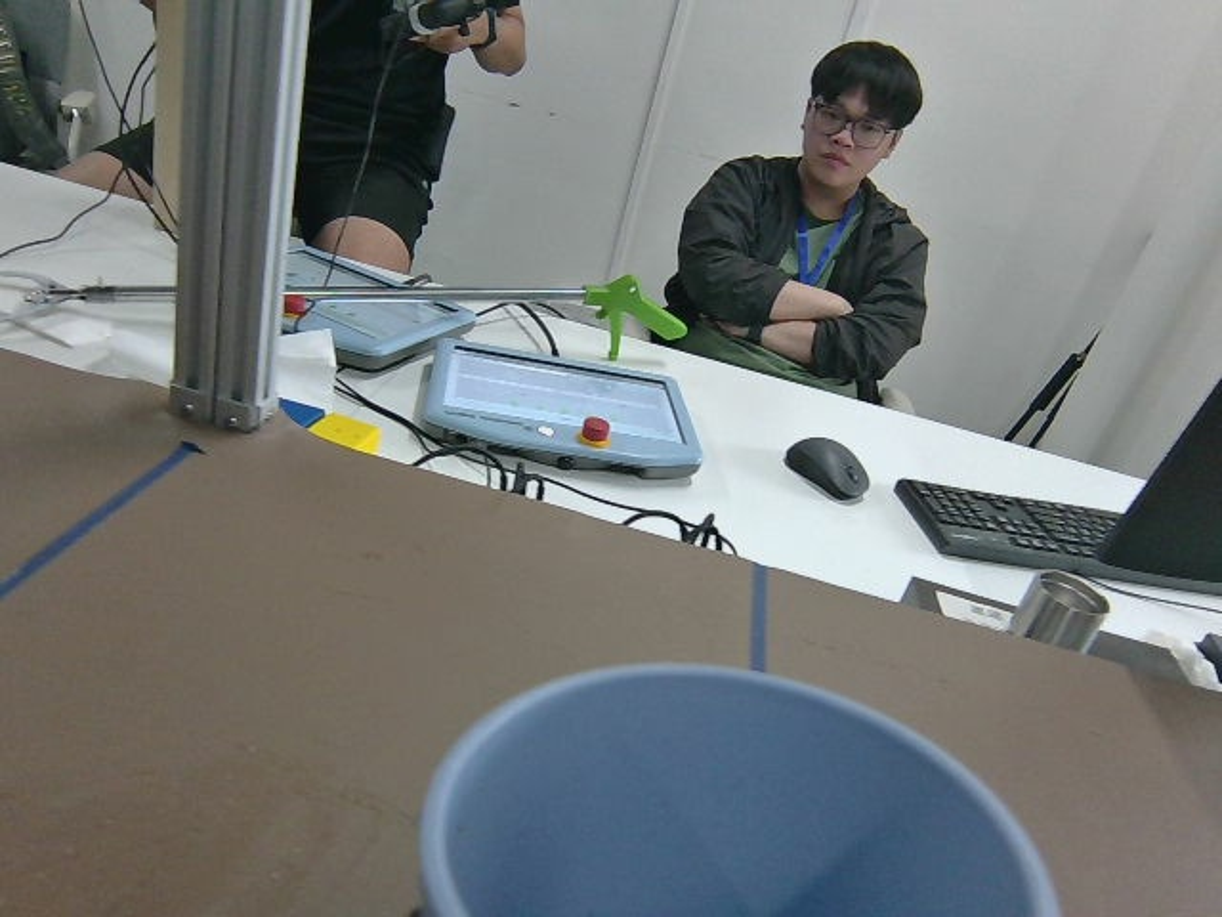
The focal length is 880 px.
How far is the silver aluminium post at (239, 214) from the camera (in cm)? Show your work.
Physical size ≈ 6.6 cm
Endpoints: (179, 212), (288, 216)
Size in the image = √((288 - 179)² + (216 - 212)²) = 109 px
Distance = focal length × physical size / size in the image = 880 × 6.6 / 109 = 53.3 cm
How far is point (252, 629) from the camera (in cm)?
46.4
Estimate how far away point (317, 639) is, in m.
0.470
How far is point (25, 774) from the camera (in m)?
0.361
